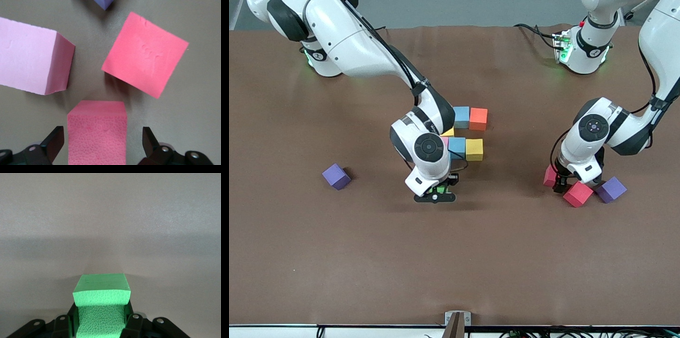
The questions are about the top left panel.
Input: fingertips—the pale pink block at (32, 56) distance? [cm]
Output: around 11.5 centimetres
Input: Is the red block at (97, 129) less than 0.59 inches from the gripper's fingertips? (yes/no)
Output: no
